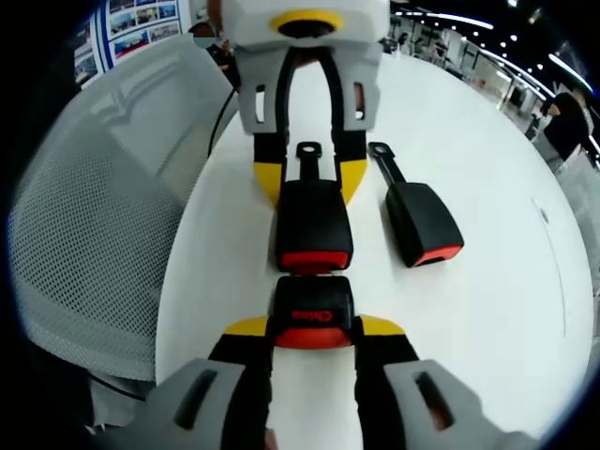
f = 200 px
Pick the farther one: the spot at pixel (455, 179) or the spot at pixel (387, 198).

The spot at pixel (455, 179)

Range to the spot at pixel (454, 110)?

13.3 in

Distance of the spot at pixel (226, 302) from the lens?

5.2 in

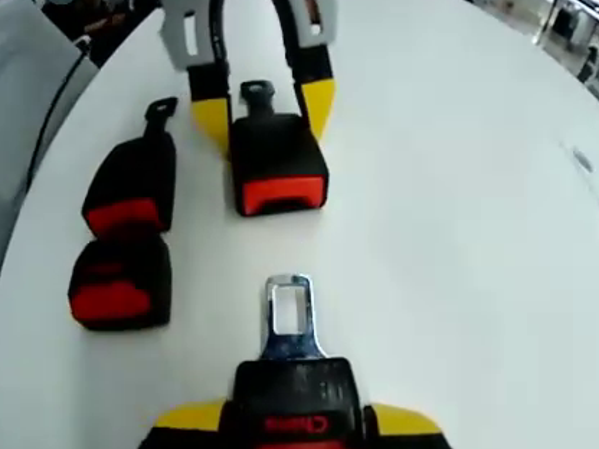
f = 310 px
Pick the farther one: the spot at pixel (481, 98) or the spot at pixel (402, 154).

The spot at pixel (481, 98)

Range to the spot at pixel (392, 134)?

9.3 in

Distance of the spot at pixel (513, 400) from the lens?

4.8 in

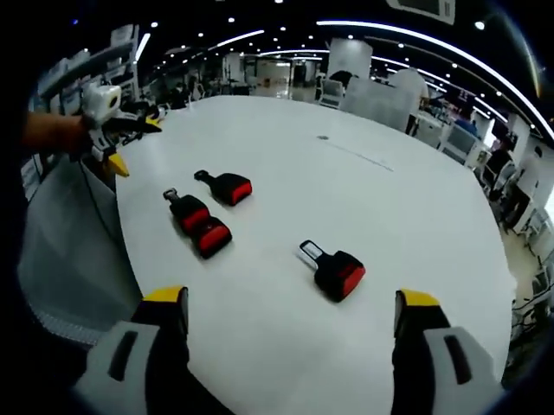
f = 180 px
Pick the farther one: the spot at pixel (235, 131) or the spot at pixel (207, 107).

The spot at pixel (207, 107)

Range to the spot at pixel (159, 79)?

120.9 in

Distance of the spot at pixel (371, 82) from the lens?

33.2 in

